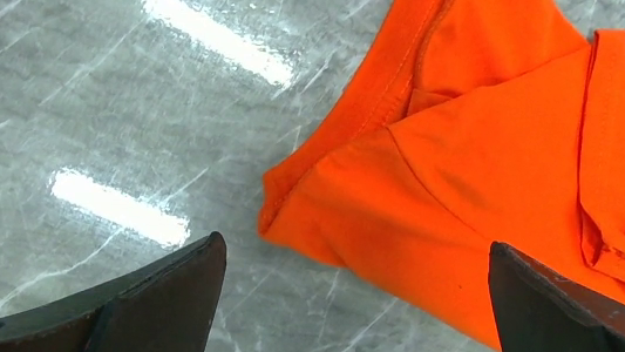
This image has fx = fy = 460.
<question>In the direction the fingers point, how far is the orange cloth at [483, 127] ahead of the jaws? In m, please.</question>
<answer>about 0.103 meters</answer>
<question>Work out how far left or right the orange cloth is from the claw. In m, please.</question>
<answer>0.063 meters right</answer>
